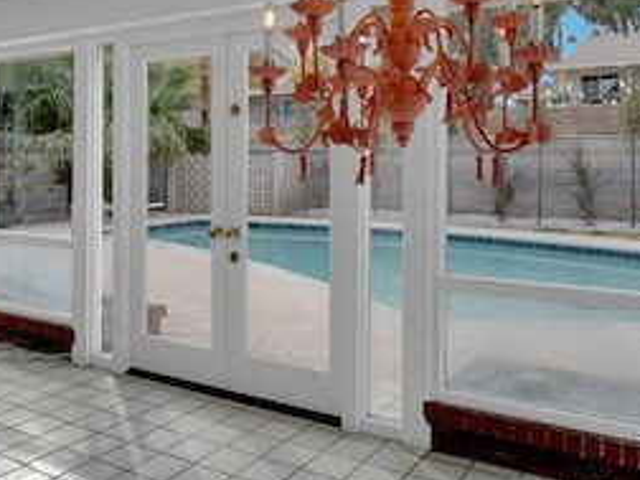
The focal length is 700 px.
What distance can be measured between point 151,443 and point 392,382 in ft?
4.16

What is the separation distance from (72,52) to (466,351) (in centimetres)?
340

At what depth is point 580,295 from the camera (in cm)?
327

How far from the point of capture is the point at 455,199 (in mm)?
3535

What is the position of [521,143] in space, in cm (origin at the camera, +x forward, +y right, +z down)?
(178, 51, -25)

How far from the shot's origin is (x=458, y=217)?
3.54 m

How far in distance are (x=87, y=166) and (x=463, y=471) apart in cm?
315

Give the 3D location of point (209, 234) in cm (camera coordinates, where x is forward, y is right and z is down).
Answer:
(433, -69, -5)

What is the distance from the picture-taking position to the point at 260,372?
4.17m

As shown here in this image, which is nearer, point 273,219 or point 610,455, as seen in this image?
point 610,455

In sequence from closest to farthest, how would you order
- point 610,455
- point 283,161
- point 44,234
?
1. point 610,455
2. point 283,161
3. point 44,234

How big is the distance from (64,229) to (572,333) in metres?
3.58

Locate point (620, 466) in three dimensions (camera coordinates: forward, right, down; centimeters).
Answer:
(316, 126, 93)

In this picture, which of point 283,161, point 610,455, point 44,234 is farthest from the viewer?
point 44,234

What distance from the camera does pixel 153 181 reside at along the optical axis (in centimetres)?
454

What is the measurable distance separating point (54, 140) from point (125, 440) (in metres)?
2.48

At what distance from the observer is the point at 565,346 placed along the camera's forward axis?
11.1 ft

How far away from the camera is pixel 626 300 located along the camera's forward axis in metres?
3.18

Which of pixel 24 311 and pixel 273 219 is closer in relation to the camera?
pixel 273 219

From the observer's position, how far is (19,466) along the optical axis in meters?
3.31

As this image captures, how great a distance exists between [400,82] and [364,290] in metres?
2.13

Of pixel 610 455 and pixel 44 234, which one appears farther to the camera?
pixel 44 234

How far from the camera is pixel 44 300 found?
5.27 meters
